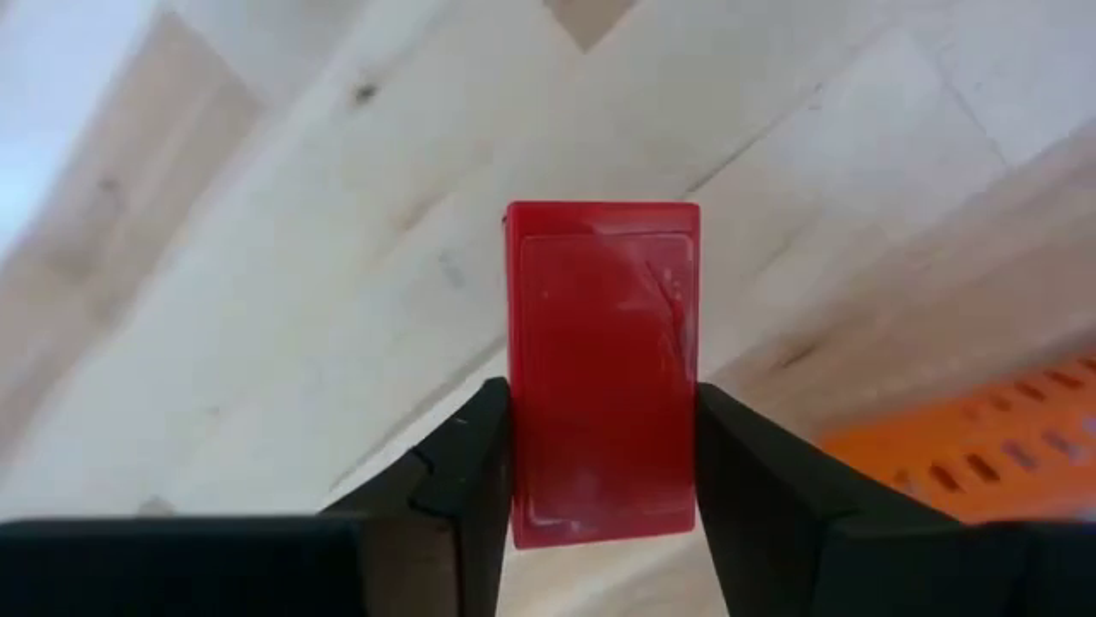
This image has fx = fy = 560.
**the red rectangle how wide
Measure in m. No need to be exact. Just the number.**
0.03

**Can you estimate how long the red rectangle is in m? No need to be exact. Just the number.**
0.06

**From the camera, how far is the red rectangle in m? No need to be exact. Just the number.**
0.09

